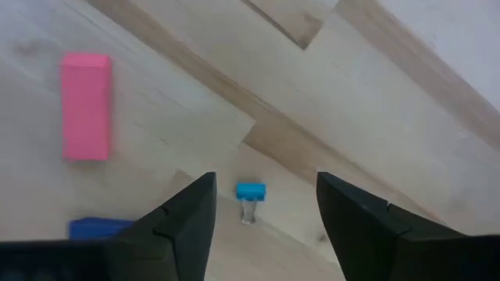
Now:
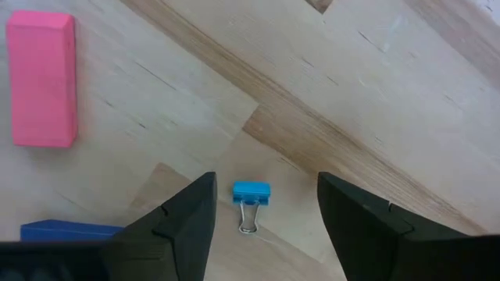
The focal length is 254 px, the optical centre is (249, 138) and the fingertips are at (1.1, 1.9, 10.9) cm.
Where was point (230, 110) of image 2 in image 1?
[232, 126]
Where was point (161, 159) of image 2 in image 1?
[178, 167]
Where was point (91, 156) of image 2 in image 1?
[123, 166]
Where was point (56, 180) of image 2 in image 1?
[95, 186]
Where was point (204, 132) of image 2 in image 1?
[212, 144]
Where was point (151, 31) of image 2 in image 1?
[169, 66]
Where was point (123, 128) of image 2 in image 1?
[147, 143]
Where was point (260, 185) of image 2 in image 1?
[258, 185]
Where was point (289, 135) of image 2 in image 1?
[280, 145]
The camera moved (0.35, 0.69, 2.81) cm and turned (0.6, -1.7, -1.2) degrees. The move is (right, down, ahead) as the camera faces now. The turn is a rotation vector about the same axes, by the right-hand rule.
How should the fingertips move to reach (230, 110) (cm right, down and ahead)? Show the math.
Match in image 1: (232, 126)
Lens distortion: small
With the camera's turn undone = (232, 126) rotated by (-0.6, 1.7, 1.2) degrees = (240, 128)
Shift in y = 128 − 110 = 18 px
Pixels from centre = 128 − 138 = -10 px
Depth = (focal length × move down − pixels from centre × move ahead) ÷ shift = (254 × 0.69 − (-10) × 2.81) ÷ 18 = (175.26 − (-28.1)) ÷ 18 = 203.36 ÷ 18 = 11.3 cm
Right of the camera = (x − centre x) × depth ÷ focal length = (230 − 249) × 11.3 ÷ 254 = -0.8 cm
Down from the camera = (y − centre y) × depth ÷ focal length = (110 − 138) × 11.3 ÷ 254 = -1.2 cm
From the fingertips = (right, down, depth) − fingertips = (-0.8, -1.2, 11.3) − (1.1, 1.9, 10.9) = (-1.9, -3.1, 0.4) cm
Between the fingers? no
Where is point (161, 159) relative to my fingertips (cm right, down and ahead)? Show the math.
Match in image 1: (178, 167)
Lens distortion: small
With the camera's turn undone = (178, 167) rotated by (-0.6, 1.7, 1.2) degrees = (185, 168)
Shift in x = 185 − 161 = 24 px
Pixels from centre = 185 − 249 = -64 px
Depth = (focal length × move right − pixels from centre × move ahead) ÷ shift = (254 × 0.35 − (-64) × 2.81) ÷ 24 = (88.9 − (-179.84)) ÷ 24 = 268.74 ÷ 24 = 11.2 cm
Right of the camera = (x − centre x) × depth ÷ focal length = (161 − 249) × 11.2 ÷ 254 = -3.9 cm
Down from the camera = (y − centre y) × depth ÷ focal length = (159 − 138) × 11.2 ÷ 254 = 0.9 cm
From the fingertips = (right, down, depth) − fingertips = (-3.9, 0.9, 11.2) − (1.1, 1.9, 10.9) = (-5.0, -1.0, 0.3) cm
Between the fingers? maybe
